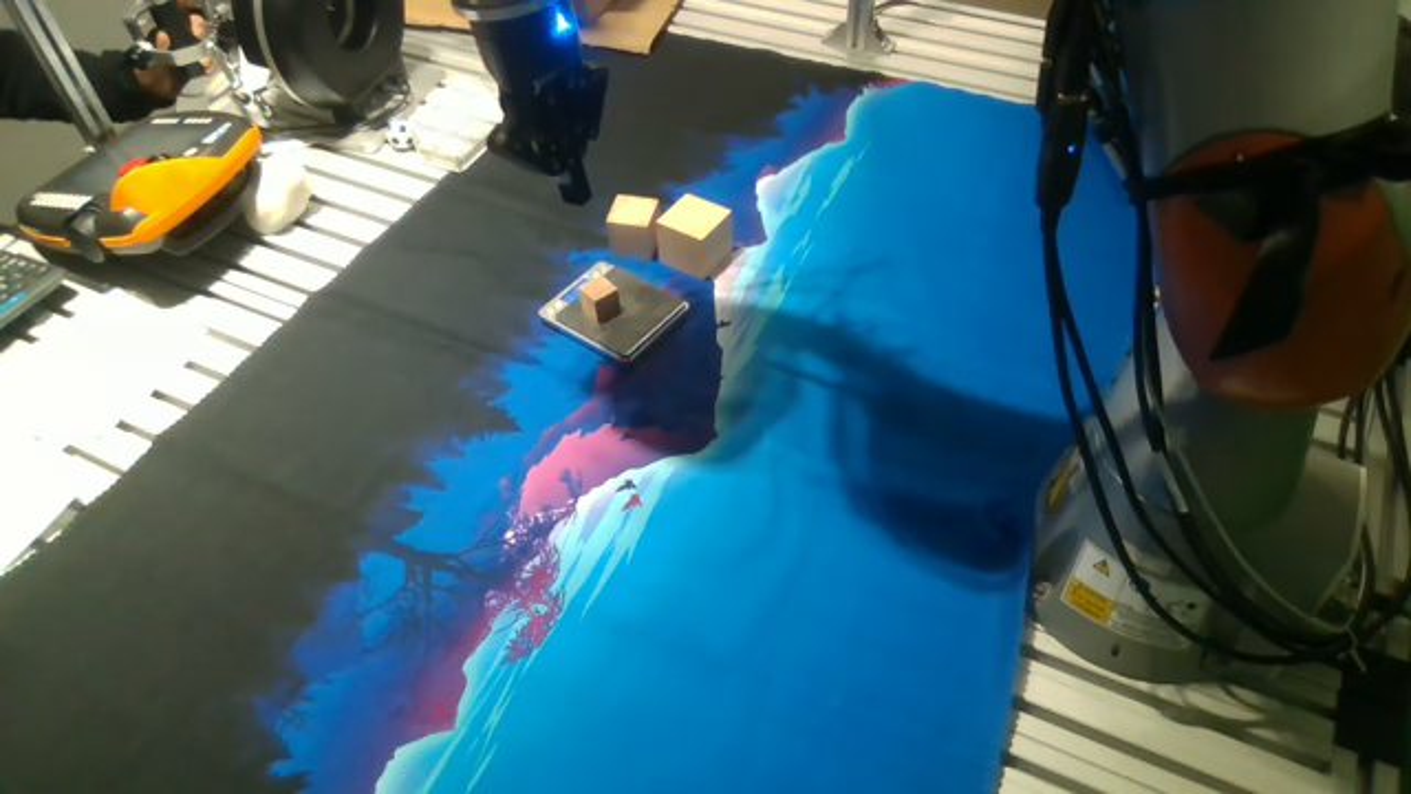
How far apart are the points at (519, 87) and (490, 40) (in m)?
0.04
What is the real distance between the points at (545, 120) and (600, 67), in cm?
7.4
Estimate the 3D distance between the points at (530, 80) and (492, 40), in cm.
4.0
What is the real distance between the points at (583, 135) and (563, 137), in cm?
3.1
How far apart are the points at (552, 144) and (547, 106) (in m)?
0.04
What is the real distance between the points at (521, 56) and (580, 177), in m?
0.13
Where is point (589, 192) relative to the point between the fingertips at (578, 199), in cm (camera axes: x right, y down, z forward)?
1.0, -0.4, -0.6
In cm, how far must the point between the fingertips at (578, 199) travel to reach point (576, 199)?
1.3
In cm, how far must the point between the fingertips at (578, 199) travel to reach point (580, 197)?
1.5
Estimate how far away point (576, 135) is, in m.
0.81
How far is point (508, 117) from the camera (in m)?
0.75
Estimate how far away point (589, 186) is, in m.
0.84
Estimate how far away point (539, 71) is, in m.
0.73
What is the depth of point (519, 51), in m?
0.72
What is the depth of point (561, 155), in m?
0.80
